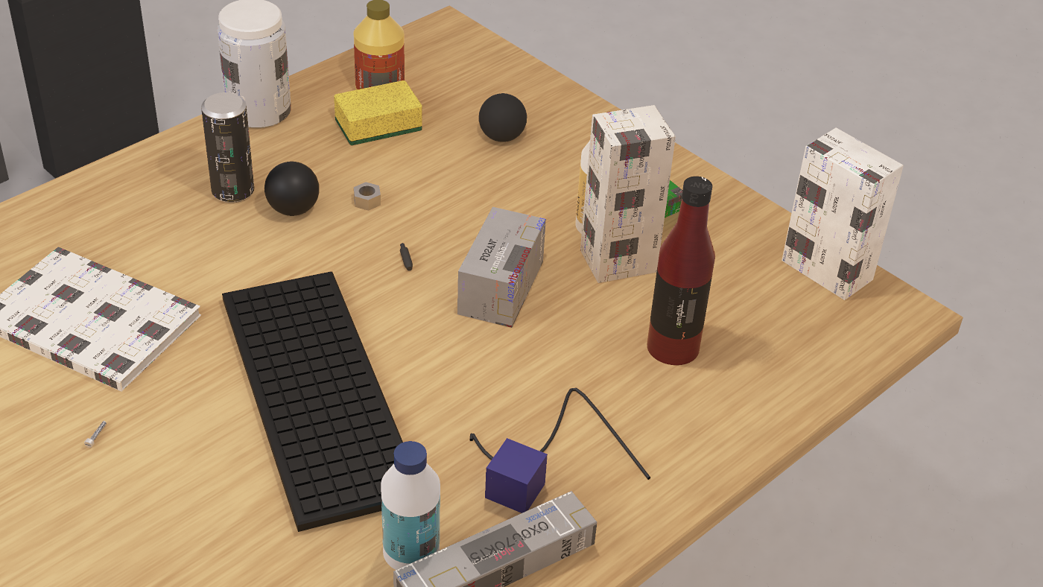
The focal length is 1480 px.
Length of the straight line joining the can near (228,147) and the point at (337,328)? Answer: ~0.29 meters
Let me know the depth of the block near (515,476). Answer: ~1.46 meters
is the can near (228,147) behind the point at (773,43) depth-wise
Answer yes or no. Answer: No
